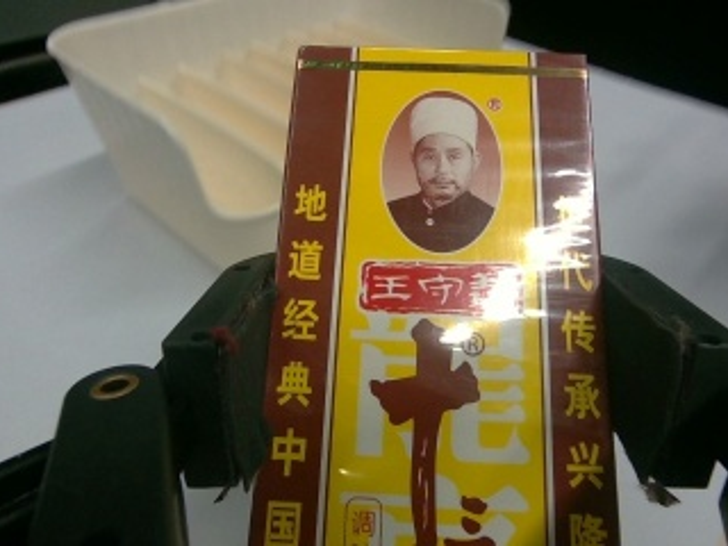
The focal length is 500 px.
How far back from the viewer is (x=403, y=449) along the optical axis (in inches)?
2.88

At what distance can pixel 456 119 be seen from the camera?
0.088 metres

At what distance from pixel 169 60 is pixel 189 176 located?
12.6cm

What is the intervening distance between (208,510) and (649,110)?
17.34 inches

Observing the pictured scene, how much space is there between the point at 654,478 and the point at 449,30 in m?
0.332

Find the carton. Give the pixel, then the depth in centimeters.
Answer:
[437, 308], 7.9 centimeters

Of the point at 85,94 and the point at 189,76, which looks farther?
the point at 189,76

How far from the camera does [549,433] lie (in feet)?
0.237

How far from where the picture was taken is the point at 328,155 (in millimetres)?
88

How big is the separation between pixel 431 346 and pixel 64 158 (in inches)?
13.46

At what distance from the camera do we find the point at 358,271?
0.267 ft

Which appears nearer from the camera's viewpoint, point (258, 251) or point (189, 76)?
point (258, 251)

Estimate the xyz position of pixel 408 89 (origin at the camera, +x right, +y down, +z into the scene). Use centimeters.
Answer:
(0.8, -3.4, 9.1)

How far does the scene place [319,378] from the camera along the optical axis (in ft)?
0.253

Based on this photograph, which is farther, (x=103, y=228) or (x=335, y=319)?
(x=103, y=228)

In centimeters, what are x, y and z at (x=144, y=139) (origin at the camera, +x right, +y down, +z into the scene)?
(-9.3, -5.6, 21.3)

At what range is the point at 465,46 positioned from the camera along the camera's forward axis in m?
0.332

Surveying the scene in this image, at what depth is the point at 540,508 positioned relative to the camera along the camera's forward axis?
7.0 cm

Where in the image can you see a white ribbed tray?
[246,126]
